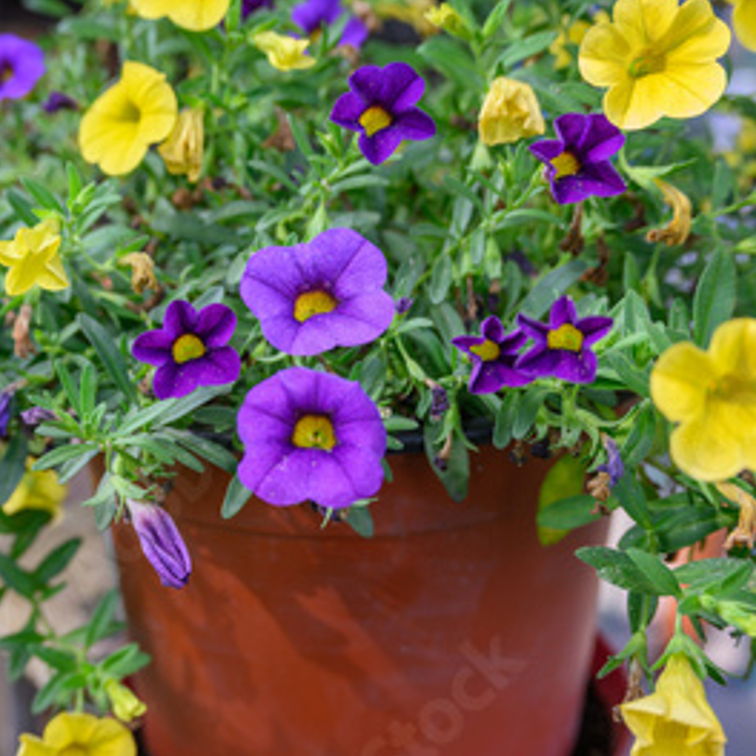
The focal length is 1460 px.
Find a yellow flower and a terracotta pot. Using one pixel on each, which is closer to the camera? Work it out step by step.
Yellow flower: pixel (743, 402), depth ≈ 25.3 cm
Terracotta pot: pixel (367, 662), depth ≈ 33.2 cm
Compare the depths: 25.3 < 33.2
Answer: yellow flower
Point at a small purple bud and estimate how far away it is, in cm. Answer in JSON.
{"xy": [161, 542], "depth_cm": 28.8}
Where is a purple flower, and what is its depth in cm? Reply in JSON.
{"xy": [319, 293], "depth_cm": 28.7}
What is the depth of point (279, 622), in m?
0.332
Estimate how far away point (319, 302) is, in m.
0.287
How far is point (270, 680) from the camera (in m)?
0.340
